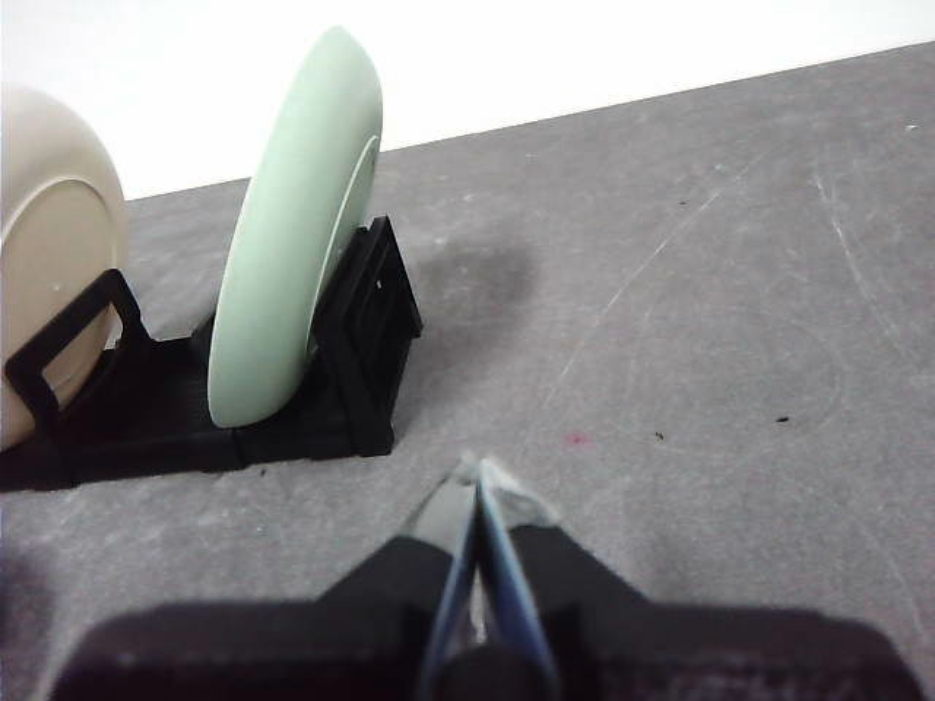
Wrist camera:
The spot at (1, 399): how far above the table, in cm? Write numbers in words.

six centimetres

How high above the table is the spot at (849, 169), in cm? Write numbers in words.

zero centimetres

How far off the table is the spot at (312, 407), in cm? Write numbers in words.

three centimetres

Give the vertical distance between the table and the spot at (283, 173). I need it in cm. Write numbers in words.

fifteen centimetres

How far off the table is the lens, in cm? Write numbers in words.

twenty-one centimetres

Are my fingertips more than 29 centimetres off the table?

nope

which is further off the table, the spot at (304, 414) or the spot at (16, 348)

the spot at (16, 348)

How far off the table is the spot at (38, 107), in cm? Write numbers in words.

eighteen centimetres

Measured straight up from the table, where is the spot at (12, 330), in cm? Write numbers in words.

nine centimetres

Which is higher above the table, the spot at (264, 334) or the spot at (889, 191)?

the spot at (264, 334)

